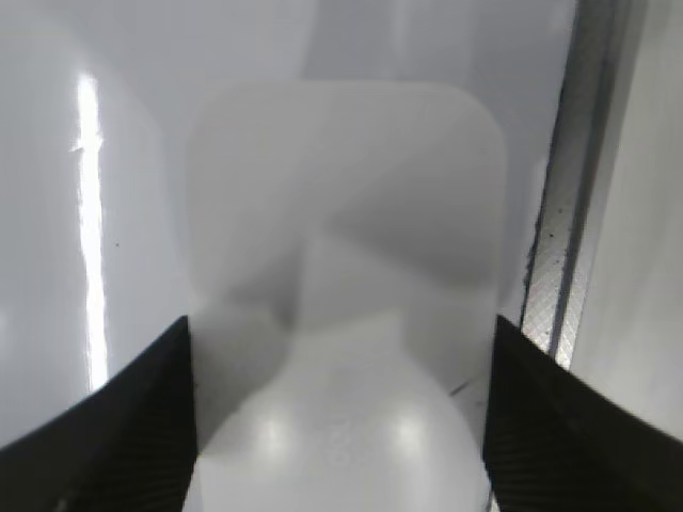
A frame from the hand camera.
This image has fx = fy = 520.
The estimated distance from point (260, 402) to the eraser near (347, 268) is 3.5 cm.
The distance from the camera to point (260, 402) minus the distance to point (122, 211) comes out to -7.6 cm.
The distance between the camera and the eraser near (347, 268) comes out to 9.9 cm.
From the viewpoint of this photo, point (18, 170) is 18.7 cm away.
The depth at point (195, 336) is 10.4 cm.
